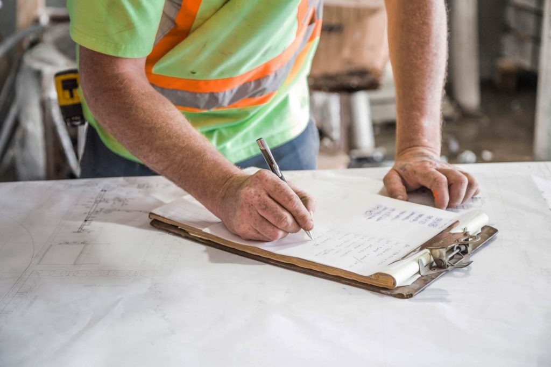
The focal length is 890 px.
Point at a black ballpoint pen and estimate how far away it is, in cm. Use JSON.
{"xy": [273, 165], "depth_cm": 100.0}
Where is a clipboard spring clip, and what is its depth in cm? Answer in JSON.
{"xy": [450, 255], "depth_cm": 89.9}
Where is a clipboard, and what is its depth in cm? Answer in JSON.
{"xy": [439, 248], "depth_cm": 89.3}
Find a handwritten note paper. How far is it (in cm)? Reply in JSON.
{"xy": [340, 228], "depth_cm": 97.3}
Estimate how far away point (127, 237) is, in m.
1.004
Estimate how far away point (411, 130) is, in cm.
114.0
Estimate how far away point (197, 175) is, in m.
0.980
